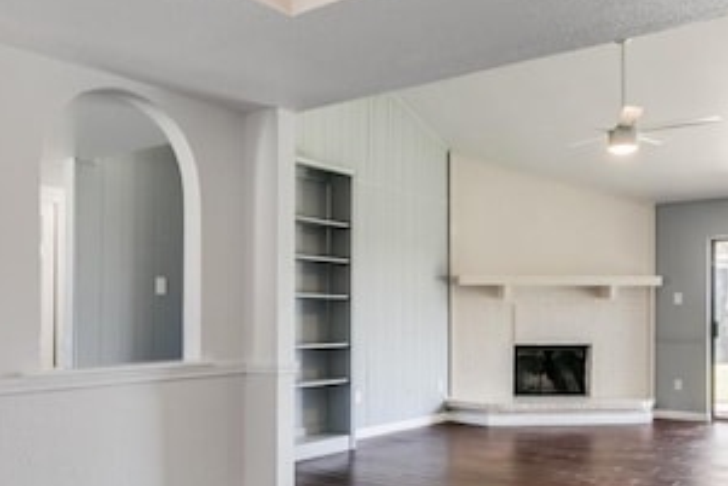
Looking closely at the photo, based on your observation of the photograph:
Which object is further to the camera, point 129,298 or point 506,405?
point 506,405

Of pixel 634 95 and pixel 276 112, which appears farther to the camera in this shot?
pixel 634 95

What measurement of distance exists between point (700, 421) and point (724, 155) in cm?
306

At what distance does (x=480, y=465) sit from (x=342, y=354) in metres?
1.60

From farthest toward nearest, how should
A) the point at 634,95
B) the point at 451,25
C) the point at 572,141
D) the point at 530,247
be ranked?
the point at 530,247 > the point at 572,141 > the point at 634,95 > the point at 451,25

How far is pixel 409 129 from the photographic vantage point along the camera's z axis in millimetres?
7662

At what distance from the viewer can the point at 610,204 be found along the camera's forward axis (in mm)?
8719

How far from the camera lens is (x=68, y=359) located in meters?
6.10

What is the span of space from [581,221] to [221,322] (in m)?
5.96

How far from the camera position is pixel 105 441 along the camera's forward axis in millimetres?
3141

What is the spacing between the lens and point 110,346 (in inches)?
238

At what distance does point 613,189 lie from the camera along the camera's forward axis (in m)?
8.46

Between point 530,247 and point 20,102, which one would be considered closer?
point 20,102

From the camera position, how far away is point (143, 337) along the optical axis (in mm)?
6043

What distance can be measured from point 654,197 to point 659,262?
81 cm

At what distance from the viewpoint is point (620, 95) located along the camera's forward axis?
603 centimetres

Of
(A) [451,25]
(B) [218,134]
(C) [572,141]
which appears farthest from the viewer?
(C) [572,141]

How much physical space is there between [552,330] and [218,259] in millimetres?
5602

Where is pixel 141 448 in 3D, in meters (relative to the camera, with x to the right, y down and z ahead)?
(-1.03, 0.96, 3.29)

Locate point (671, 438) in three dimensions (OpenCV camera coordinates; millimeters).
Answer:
(3002, 1928, 6946)

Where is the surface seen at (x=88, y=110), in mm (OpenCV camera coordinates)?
(-1660, -785, 4453)

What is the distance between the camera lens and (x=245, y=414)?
3.76 meters

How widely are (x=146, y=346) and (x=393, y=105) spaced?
132 inches
